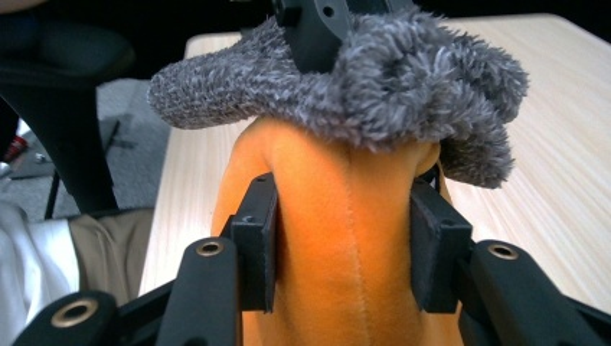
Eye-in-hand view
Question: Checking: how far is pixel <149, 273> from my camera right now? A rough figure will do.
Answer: About 214 millimetres

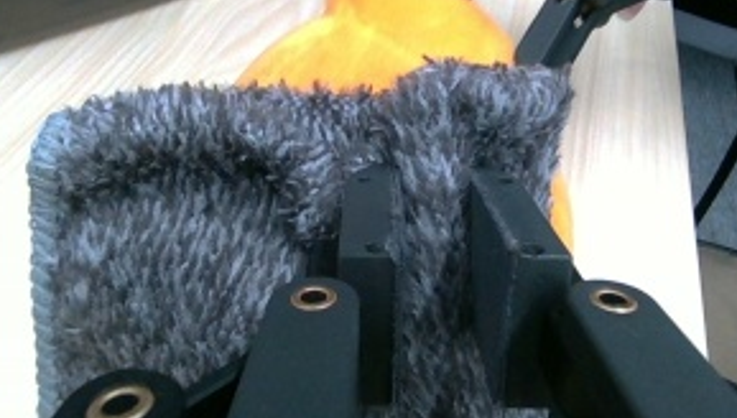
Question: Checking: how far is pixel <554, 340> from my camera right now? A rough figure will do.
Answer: About 75 millimetres

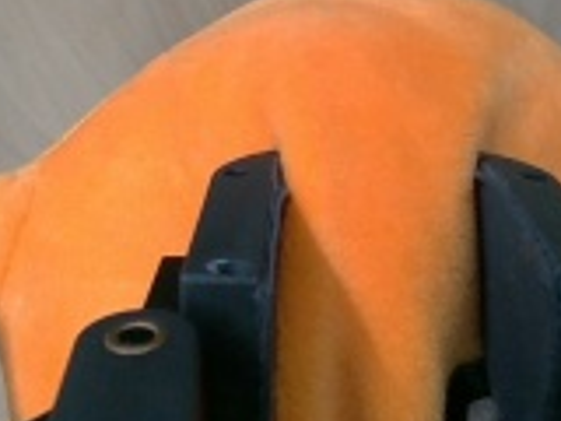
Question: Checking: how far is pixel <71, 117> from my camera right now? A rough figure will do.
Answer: About 266 millimetres

